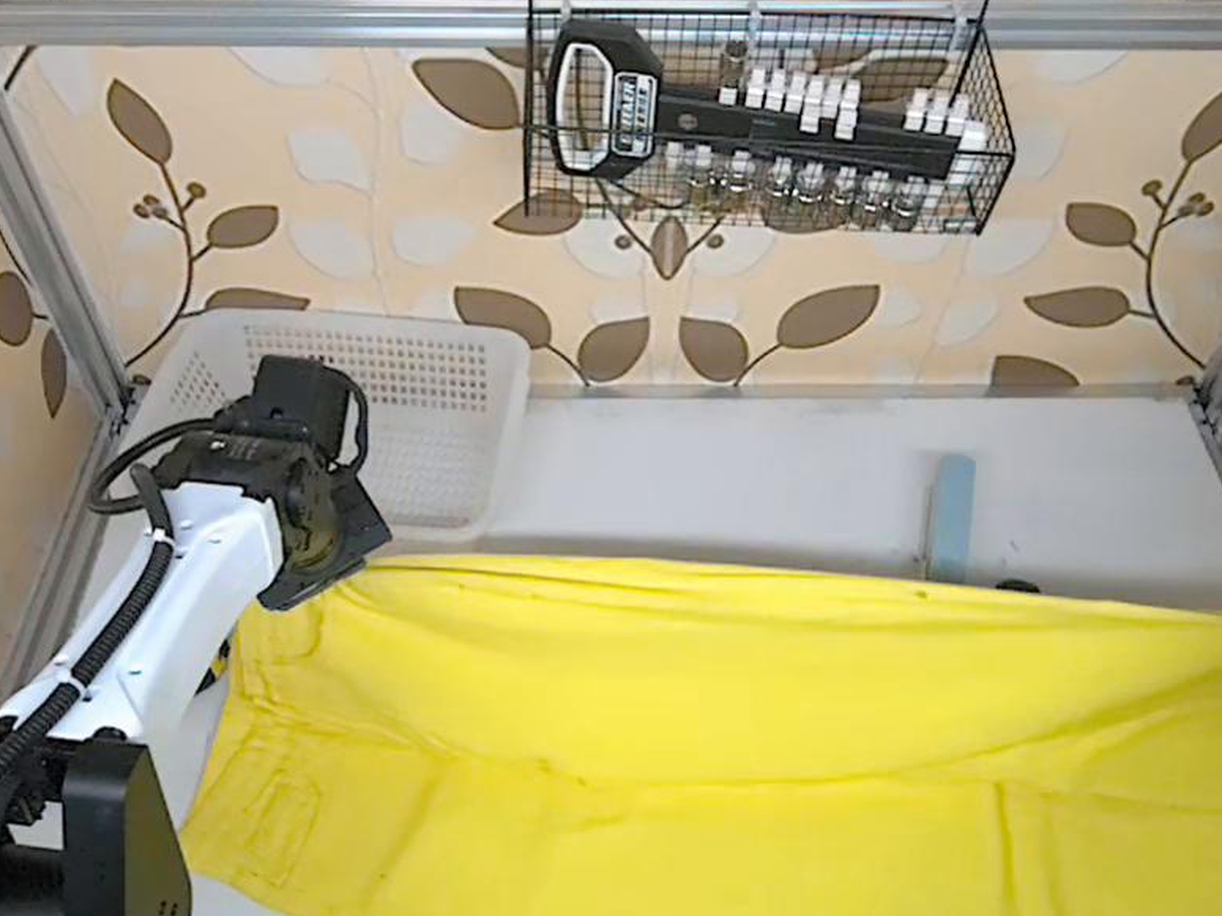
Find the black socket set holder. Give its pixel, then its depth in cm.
(612, 103), 86.2 cm
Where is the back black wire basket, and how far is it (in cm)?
(850, 92), 82.9 cm
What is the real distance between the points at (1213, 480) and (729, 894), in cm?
66.7
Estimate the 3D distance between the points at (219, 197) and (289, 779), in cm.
54.1
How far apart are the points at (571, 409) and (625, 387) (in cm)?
7.1
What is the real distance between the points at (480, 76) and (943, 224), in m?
0.405
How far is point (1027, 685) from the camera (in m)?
0.882
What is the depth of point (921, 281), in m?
1.160
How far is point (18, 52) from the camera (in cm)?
97.9
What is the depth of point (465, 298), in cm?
118.3
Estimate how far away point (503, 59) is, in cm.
97.7
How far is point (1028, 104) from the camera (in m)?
0.999
